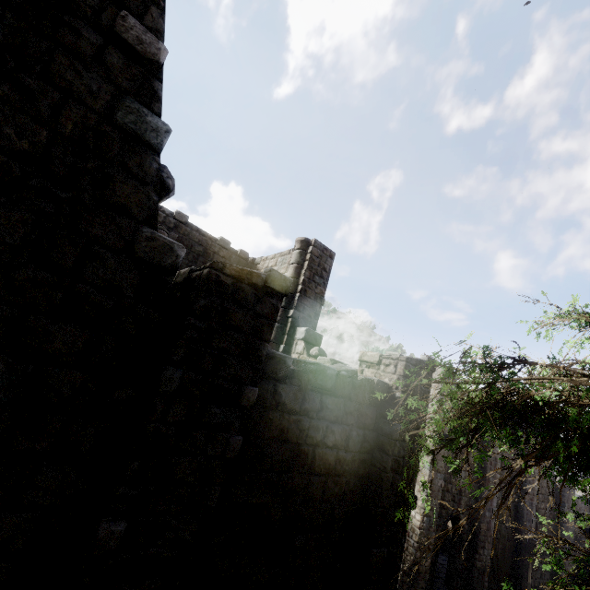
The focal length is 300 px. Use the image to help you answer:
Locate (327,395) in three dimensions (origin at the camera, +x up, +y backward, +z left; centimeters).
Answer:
(-196, -572, -63)

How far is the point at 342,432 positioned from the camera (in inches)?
233

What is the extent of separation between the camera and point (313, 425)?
5477 millimetres

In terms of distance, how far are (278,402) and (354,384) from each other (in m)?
1.93

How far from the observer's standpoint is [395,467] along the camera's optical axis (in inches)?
248

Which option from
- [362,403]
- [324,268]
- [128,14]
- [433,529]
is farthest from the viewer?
[433,529]

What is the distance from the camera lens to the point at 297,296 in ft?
36.1

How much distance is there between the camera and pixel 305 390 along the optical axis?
17.6 ft

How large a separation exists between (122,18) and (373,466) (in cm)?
850

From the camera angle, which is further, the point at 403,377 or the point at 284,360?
the point at 403,377

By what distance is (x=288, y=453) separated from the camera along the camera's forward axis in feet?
16.7

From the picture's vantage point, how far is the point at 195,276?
4.24 meters

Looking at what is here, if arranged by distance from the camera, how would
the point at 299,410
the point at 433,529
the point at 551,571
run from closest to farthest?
the point at 299,410 < the point at 433,529 < the point at 551,571

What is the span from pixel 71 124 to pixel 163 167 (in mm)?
1032

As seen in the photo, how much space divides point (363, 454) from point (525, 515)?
22483 mm

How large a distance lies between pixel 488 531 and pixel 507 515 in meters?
2.56

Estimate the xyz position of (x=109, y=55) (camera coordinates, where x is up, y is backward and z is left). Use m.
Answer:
(2.93, -3.62, 2.28)

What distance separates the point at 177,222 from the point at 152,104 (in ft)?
32.7

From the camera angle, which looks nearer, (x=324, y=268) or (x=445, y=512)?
(x=324, y=268)

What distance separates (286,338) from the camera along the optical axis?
10.5 m

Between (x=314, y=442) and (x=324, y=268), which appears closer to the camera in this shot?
(x=314, y=442)

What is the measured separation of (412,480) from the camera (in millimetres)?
6664

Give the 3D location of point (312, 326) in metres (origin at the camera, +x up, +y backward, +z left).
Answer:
(-1.22, -11.36, -0.69)
